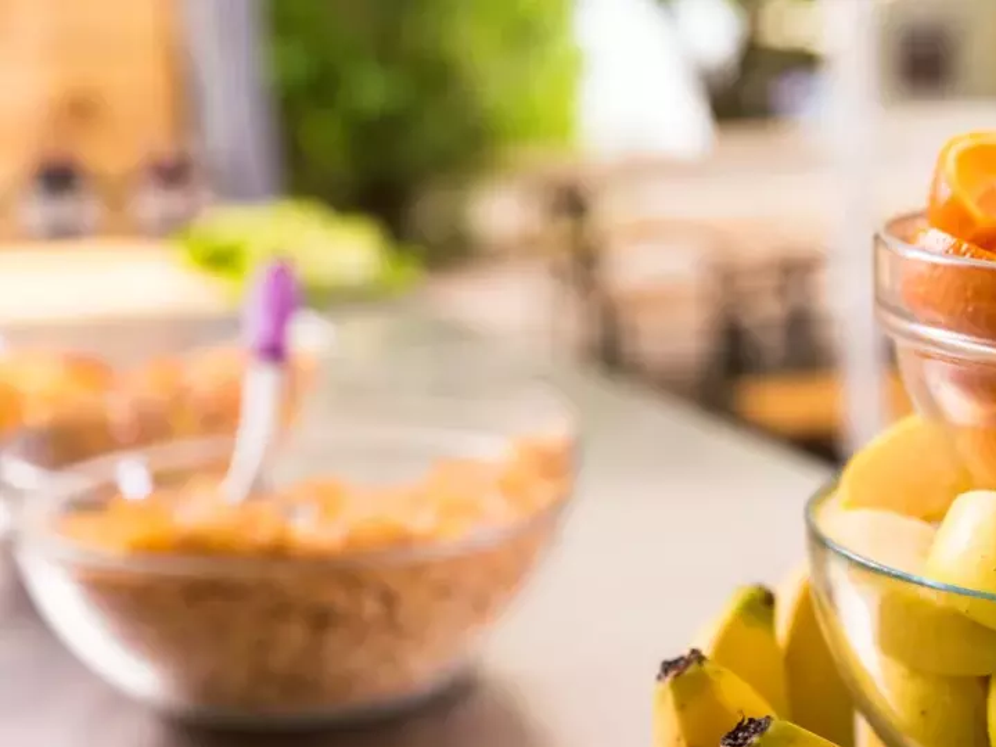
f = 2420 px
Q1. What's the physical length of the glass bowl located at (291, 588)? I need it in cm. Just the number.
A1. 20.6

